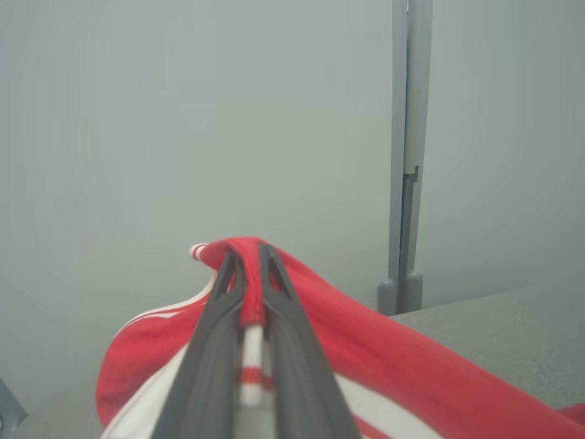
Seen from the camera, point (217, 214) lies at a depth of 58.1 cm.
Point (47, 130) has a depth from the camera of 45.6 cm.
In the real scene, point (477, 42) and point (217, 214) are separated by 59.3 cm, point to point.
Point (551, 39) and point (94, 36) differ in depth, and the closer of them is point (94, 36).
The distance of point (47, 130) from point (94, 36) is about 17.1 cm.
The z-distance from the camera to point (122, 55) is 45.9 cm.
